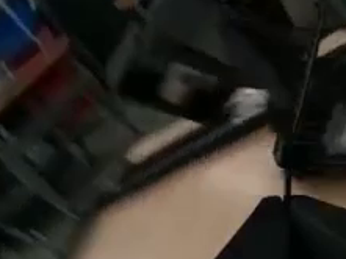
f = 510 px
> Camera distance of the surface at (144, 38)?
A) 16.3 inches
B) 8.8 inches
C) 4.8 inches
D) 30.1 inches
B) 8.8 inches
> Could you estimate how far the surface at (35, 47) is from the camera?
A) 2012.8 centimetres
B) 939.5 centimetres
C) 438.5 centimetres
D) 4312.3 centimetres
C) 438.5 centimetres
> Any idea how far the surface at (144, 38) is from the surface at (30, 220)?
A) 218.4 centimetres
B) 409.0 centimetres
B) 409.0 centimetres
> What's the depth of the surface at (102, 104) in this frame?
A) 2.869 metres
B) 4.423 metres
B) 4.423 metres
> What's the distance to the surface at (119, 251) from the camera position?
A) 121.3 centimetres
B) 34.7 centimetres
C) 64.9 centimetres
C) 64.9 centimetres
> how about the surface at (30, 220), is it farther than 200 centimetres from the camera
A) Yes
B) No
A) Yes
